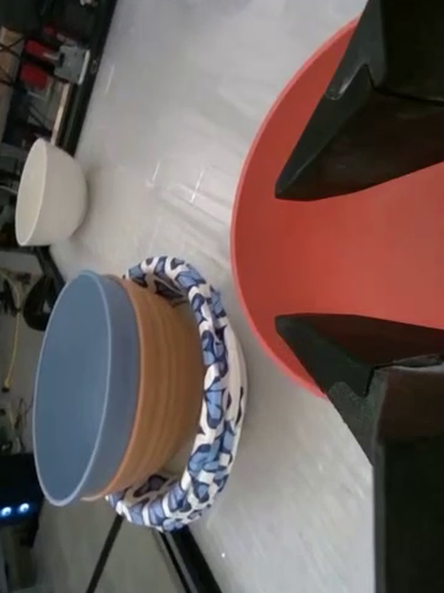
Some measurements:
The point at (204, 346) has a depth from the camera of 24.2 centimetres.
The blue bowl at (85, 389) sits 33.0 centimetres from the camera.
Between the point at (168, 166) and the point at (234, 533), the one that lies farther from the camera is the point at (168, 166).
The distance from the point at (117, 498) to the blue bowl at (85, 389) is 9.0 centimetres.
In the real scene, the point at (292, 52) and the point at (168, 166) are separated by 17.6 centimetres, point to point.
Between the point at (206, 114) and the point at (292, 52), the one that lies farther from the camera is the point at (206, 114).
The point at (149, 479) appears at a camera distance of 28.8 centimetres.
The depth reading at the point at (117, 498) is 28.2 centimetres.
